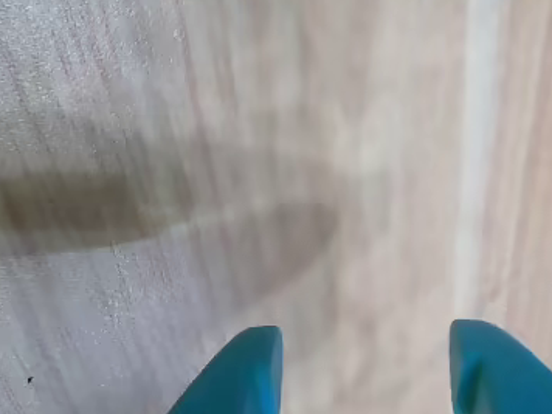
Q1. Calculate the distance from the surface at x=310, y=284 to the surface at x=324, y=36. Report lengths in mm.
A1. 76

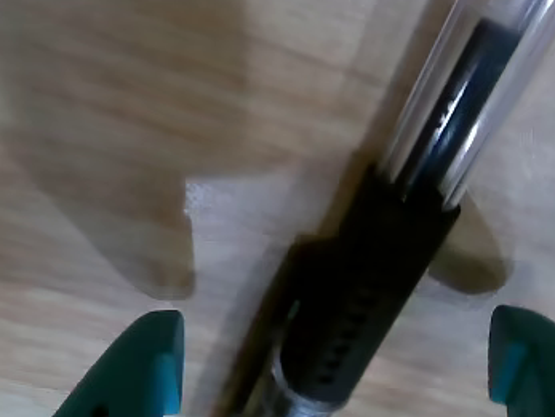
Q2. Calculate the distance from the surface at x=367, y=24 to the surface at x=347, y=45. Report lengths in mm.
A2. 5

